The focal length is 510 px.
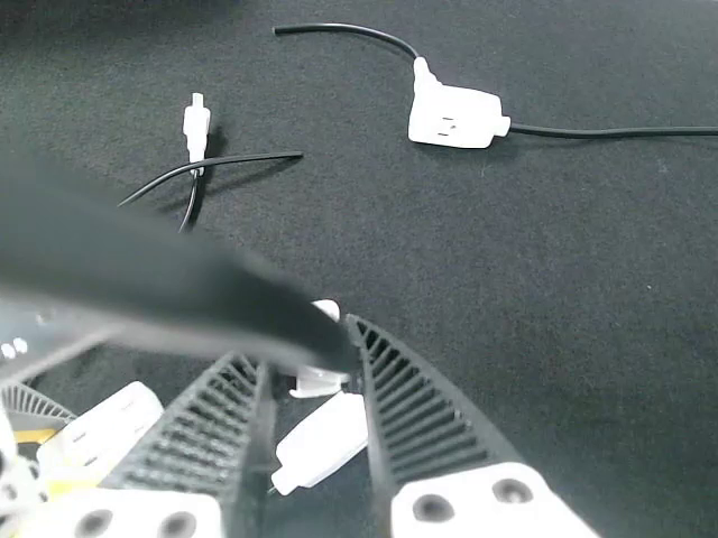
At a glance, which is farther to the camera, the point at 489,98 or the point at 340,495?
the point at 489,98

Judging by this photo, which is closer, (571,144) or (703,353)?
(703,353)

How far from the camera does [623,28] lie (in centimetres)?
34.5

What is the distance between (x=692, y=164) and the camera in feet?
0.944

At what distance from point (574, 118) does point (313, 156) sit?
15.9 cm

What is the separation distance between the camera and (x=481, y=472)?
0.080 metres

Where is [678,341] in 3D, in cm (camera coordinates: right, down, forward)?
(15.2, 3.7, 23.9)

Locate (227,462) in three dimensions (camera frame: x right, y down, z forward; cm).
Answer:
(-2.1, 3.4, 8.5)

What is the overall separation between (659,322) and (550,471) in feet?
0.300

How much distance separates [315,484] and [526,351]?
0.372ft

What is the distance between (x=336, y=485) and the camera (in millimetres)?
216

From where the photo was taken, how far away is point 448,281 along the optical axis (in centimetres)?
26.1

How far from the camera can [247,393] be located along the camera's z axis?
10.3 cm

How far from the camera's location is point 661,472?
0.213 m

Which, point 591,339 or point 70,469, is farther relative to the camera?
point 591,339

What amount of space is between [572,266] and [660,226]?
5.4cm

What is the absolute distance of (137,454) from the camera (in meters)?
0.084
